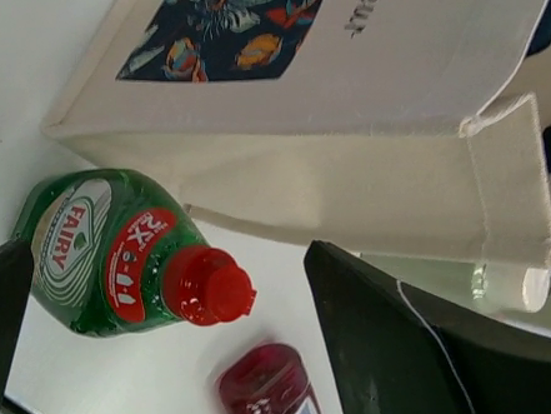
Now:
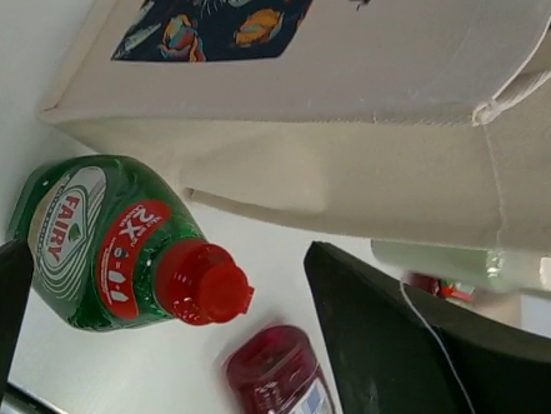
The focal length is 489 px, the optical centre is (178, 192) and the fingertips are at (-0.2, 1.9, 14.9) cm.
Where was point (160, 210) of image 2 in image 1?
[166, 218]
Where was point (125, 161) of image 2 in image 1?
[130, 174]
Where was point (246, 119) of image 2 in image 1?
[250, 133]
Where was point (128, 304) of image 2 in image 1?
[135, 307]
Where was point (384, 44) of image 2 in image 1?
[377, 67]
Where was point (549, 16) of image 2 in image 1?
[525, 45]
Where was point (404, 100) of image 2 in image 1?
[397, 115]
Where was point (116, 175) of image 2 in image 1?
[122, 187]
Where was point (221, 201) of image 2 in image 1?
[219, 218]
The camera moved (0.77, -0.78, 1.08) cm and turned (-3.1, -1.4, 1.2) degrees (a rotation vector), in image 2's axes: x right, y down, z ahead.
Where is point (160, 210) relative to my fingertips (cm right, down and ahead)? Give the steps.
Match in image 1: (166, 218)
Lens distortion: small
Without the rotation = (166, 218) rotated by (3.1, 1.4, -1.2) degrees = (178, 192)
Parallax in x = 178 - 160 = 18 px
Pixels from centre = 178 - 178 = 0 px
Depth = (focal length * move right - pixels from centre * move ahead) / parallax = (489 * 0.77 - 0 * 1.08) / 18 = (376.53 - 0) / 18 = 376.53 / 18 = 20.9 cm
Right of the camera = (x - centre x) * depth / focal length = (160 - 178) * 20.9 / 489 = -0.8 cm
Down from the camera = (y - centre y) * depth / focal length = (210 - 192) * 20.9 / 489 = 0.8 cm
From the fingertips = (right, down, depth) - fingertips = (-0.8, 0.8, 20.9) - (-0.2, 1.9, 14.9) = (-0.6, -1.1, 6.0) cm
Between the fingers? no
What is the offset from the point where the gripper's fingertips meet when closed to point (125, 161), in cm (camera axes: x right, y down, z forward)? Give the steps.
Match in image 1: (130, 174)
Lens distortion: small
Without the rotation = (130, 174) rotated by (3.1, 1.4, -1.2) degrees = (141, 148)
Parallax in x = 141 - 125 = 16 px
Pixels from centre = 141 - 178 = -37 px
Depth = (focal length * move right - pixels from centre * move ahead) / parallax = (489 * 0.77 - (-37) * 1.08) / 16 = (376.53 - (-39.96)) / 16 = 416.49 / 16 = 26.0 cm
Right of the camera = (x - centre x) * depth / focal length = (125 - 178) * 26.0 / 489 = -2.8 cm
Down from the camera = (y - centre y) * depth / focal length = (161 - 192) * 26.0 / 489 = -1.6 cm
From the fingertips = (right, down, depth) - fingertips = (-2.8, -1.6, 26.0) - (-0.2, 1.9, 14.9) = (-2.6, -3.5, 11.1) cm
Between the fingers? no
